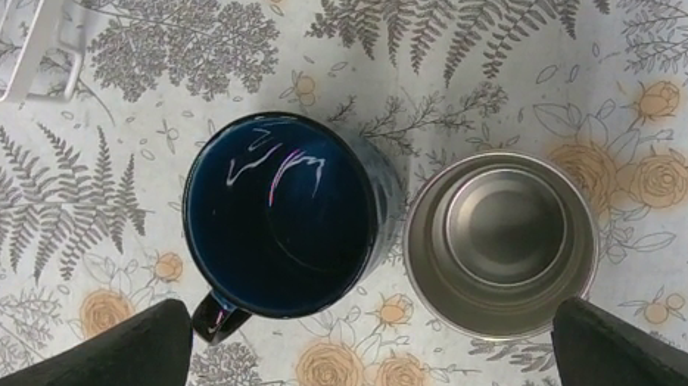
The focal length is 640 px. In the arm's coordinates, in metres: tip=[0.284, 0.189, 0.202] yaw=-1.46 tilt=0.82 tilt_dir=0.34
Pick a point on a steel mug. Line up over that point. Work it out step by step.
Steel mug: at (500, 243)
Spot straight below the gripper: (462, 237)
Gap right in the picture ≈ 0.020 m
Gap up in the picture ≈ -0.002 m
Picture right, in the arm's axes = (cos(yaw), sin(yaw)) = (cos(-1.46), sin(-1.46)) = (0.111, -0.994)
Picture up, in the arm's axes = (-sin(yaw), cos(yaw)) = (0.994, 0.111)
Move = gap right × picture right + gap up × picture up = 0.020 × (0.111, -0.994) + (-0.002) × (0.994, 0.111) = (0.000, -0.020) m
New position = tip + move = (0.284, 0.189) + (0.000, -0.020) = (0.284, 0.169) m
Distance to move = √(0.000² + (-0.020)²) = 0.02000 m
Lined up already (within 0.02 m)? 0.02000 ≥ 0.02, so no
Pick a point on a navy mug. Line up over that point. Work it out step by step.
Navy mug: at (282, 234)
Spot straight below the gripper: (462, 237)
Gap right in the picture ≈ -0.099 m
Gap up in the picture ≈ 0.001 m
Picture right, in the arm's axes = (cos(yaw), sin(yaw)) = (cos(-1.46), sin(-1.46)) = (0.111, -0.994)
Picture up, in the arm's axes = (-sin(yaw), cos(yaw)) = (0.994, 0.111)
Move = gap right × picture right + gap up × picture up = -0.099 × (0.111, -0.994) + 0.001 × (0.994, 0.111) = (-0.010, 0.099) m
New position = tip + move = (0.284, 0.189) + (-0.010, 0.099) = (0.274, 0.288) m
Distance to move = √((-0.010)² + 0.099²) = 0.100 m
Lined up already (within 0.02 m)? 0.100 ≥ 0.02, so no
